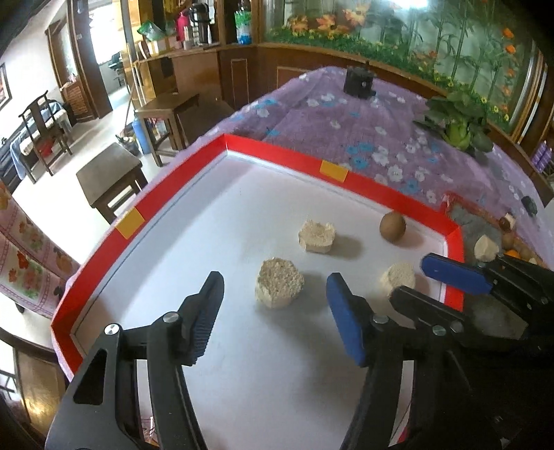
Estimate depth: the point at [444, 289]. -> about 12.9 centimeters
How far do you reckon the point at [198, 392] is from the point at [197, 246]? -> about 10.8 centimeters
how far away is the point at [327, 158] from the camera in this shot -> about 23.4 centimeters
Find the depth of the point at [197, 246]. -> about 15.8 centimeters
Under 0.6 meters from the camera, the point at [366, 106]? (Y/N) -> Y
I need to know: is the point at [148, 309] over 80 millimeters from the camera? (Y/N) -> Y
